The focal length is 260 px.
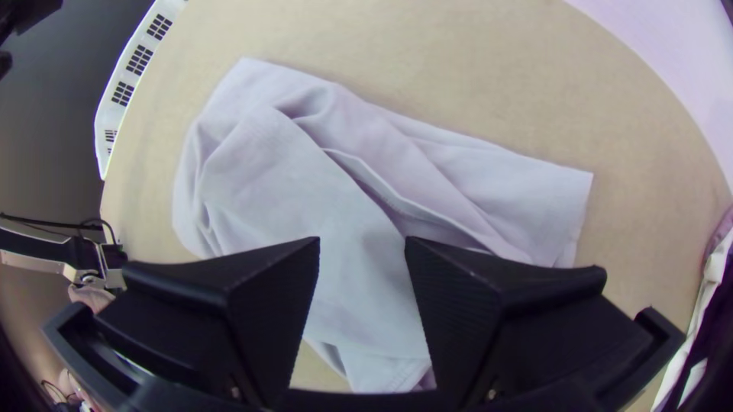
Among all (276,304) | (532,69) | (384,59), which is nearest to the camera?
(276,304)

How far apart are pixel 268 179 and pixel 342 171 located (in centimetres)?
4.2

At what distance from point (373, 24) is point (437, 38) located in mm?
61

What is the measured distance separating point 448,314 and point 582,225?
0.500 feet

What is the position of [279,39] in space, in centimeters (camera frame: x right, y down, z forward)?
(-9.4, -14.7, 24.5)

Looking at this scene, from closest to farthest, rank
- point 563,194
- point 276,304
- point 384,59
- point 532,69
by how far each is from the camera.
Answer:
point 276,304 < point 563,194 < point 532,69 < point 384,59

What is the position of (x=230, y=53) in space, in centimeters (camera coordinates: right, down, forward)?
(-17.1, -15.2, 27.1)

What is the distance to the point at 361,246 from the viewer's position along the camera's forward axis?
4.97 inches

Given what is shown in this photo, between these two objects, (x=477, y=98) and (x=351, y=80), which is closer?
(x=477, y=98)

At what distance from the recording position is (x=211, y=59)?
285 mm

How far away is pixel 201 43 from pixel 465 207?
0.415 meters

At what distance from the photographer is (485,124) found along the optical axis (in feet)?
0.562

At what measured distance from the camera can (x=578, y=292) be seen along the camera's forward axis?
0.034m

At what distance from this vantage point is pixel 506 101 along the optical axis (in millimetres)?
168

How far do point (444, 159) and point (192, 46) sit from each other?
0.418 m

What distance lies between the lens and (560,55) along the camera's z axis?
0.510 feet

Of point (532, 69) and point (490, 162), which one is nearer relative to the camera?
point (490, 162)

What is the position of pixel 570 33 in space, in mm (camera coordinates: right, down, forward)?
(179, -125, 153)

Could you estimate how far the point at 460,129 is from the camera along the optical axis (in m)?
0.177

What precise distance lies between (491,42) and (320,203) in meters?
0.180

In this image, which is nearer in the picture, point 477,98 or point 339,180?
point 339,180

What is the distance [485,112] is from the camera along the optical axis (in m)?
0.172

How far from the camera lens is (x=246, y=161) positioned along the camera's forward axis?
5.35 inches
